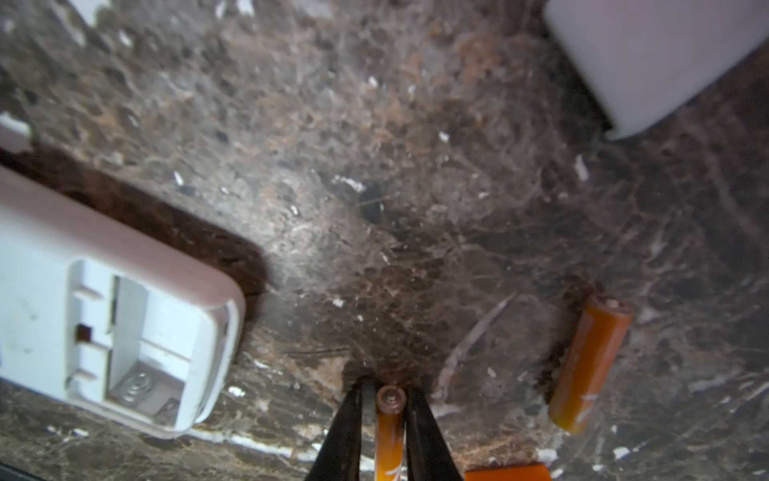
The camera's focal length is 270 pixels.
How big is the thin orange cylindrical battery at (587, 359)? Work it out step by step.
Physical size ≈ 4.3 cm
Endpoints: (559, 426), (614, 299)
Size in the image = sqrt((614 - 559)^2 + (426 - 299)^2) = 138 px
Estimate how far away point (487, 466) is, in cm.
10.8
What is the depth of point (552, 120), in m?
0.06
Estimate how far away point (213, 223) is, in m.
0.07
